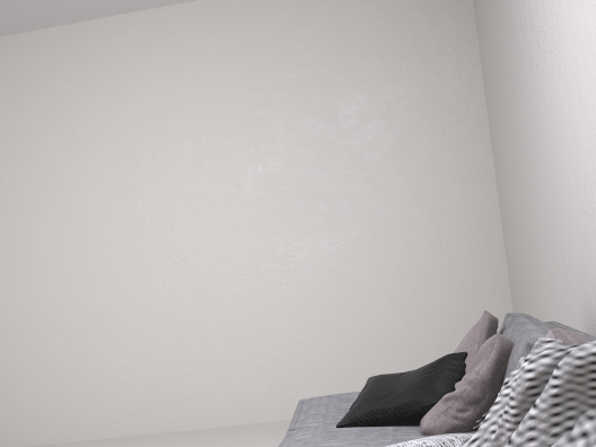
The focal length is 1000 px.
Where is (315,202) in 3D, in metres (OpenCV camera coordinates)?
(0.13, -0.15, 7.44)

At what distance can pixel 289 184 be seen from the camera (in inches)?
294

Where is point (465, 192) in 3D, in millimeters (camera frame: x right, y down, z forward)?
(1196, -217, 7302)

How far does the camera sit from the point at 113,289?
24.9 feet

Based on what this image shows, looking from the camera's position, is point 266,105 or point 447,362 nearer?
point 447,362

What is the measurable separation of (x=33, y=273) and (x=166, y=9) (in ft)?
7.45

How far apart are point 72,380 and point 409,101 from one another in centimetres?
330

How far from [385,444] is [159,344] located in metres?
4.69

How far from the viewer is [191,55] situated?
7604 millimetres

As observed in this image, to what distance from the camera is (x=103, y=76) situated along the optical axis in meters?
7.68

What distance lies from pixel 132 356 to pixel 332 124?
2.31 metres

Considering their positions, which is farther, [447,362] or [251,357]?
[251,357]

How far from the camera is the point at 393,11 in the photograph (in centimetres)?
743

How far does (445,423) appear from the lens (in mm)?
3112

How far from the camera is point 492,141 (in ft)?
23.5

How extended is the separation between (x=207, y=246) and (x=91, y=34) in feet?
6.14

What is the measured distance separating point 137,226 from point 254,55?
1555 millimetres

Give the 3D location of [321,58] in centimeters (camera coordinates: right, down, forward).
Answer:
(16, -121, 748)

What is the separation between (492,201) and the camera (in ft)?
23.9

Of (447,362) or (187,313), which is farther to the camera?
(187,313)

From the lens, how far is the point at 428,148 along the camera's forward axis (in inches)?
289
